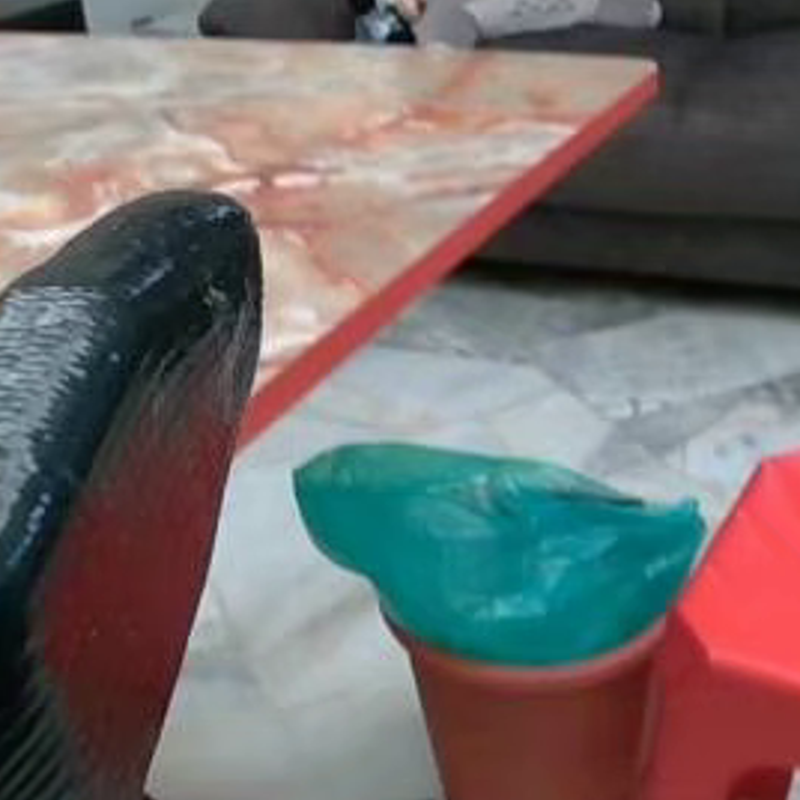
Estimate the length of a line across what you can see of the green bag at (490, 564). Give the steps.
True span ≈ 15.8 cm
Endpoints: (477, 657), (505, 462)
Apparent span = √((505 − 477)² + (657 − 462)²) = 197 px
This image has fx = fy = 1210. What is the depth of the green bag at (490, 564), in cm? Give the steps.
Depth = focal length × true span / apparent span = 1210 × 15.8 / 197 = 97.0 cm
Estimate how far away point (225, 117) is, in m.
0.764
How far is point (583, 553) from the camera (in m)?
0.920
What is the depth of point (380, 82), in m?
0.816
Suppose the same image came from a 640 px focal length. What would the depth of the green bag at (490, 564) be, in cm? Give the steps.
Depth = focal length × true span / apparent span = 640 × 15.8 / 197 = 51.3 cm
